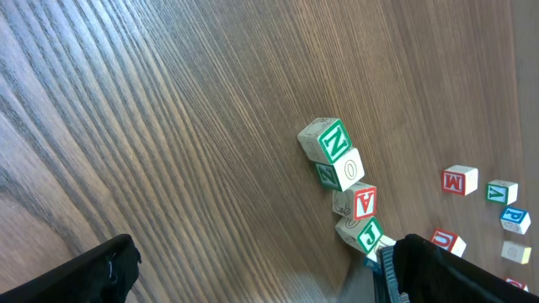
Q1. In the picture, would the red-faced cube @ <354, 201> be moved right or left to get to the white cube @ <459, 176>?
A1. Right

Q2. Pretend the robot grabs the white cube @ <459, 176> and brings it to the green-faced cube @ <324, 140>. Does the gripper carry it left or right in the frame?
A2. Left

Q3. For moving the red-faced cube @ <354, 201> to the green-faced cube @ <324, 140>, state the direction in the image: up or down.
A3. Up

Q4. If the robot picked up the green-faced cube @ <324, 140> and carried it to the white cube @ <459, 176>, would that object end up farther from the camera or closer to it than where it started?
A4. Farther

Q5. Determine whether a 8 cm forward translation of the gripper moves the fingertips beyond the point level with the red-faced cube @ <354, 201>. Reply YES or NO.
A5. NO

